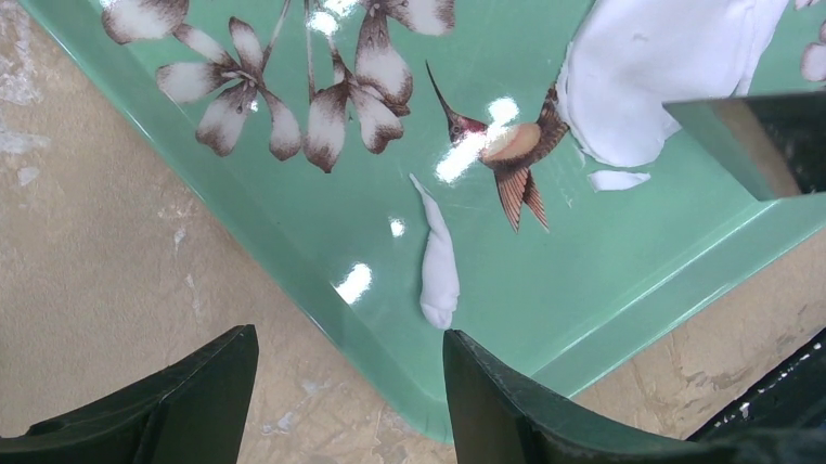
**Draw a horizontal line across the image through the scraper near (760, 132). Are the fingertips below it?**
Yes.

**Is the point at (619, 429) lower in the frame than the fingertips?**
Yes.

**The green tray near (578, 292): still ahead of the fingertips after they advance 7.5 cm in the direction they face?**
No.

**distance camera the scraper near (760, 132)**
It's 13.3 cm away.

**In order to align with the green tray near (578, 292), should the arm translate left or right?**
That's right.

